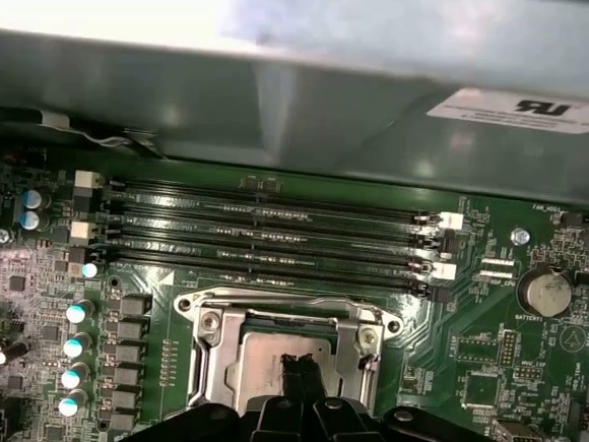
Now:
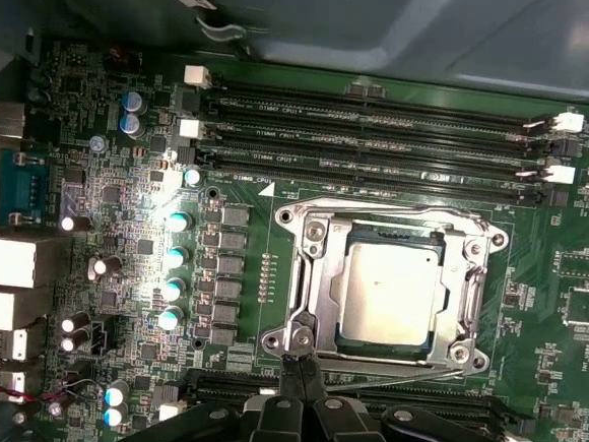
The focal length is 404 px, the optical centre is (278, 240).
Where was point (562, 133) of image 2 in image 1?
[442, 231]
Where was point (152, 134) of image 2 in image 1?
[56, 226]
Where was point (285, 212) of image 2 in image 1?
[184, 301]
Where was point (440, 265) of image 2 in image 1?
[332, 354]
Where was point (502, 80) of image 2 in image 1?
[389, 177]
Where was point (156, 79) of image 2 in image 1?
[60, 174]
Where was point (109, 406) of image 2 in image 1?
out of view
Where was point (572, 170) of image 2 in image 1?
[452, 266]
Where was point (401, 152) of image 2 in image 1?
[296, 243]
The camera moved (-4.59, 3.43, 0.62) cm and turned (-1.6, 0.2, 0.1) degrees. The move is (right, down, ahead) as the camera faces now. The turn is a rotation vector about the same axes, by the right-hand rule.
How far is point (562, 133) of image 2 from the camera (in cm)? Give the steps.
Same point in image 1: (442, 231)
Lens distortion: small
With the camera's turn undone = (442, 231) rotated by (1.6, -0.2, -0.1) degrees = (441, 219)
Shift in x = 441 − 562 = -121 px
Pixels from centre = 441 − 278 = 163 px
Depth = (focal length × move right − pixels from centre × move ahead) / shift = (404 × (-4.59) − 163 × 0.62) / (-121) = (-1854.36 − 101.06) / (-121) = -1955.42 / (-121) = 16.2 cm
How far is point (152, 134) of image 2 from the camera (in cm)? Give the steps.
Same point in image 1: (56, 226)
Lens distortion: small
With the camera's turn undone = (56, 226) rotated by (1.6, -0.2, -0.1) degrees = (54, 215)
Shift in x = 54 − 152 = -98 px
Pixels from centre = 54 − 278 = -224 px
Depth = (focal length × move right − pixels from centre × move ahead) / shift = (404 × (-4.59) − (-224) × 0.62) / (-98) = (-1854.36 − (-138.88)) / (-98) = -1715.48 / (-98) = 17.5 cm
